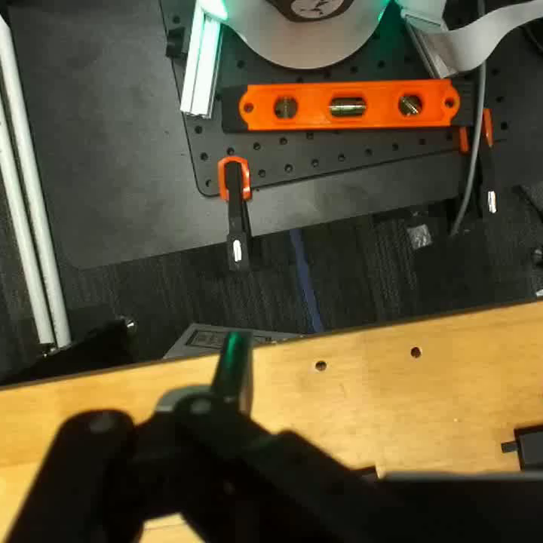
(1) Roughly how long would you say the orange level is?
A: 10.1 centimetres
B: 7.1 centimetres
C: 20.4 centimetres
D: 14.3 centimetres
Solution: C: 20.4 centimetres
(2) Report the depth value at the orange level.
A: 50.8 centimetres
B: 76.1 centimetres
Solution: A: 50.8 centimetres
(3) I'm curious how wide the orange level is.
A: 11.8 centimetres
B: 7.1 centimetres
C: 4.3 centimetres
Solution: C: 4.3 centimetres
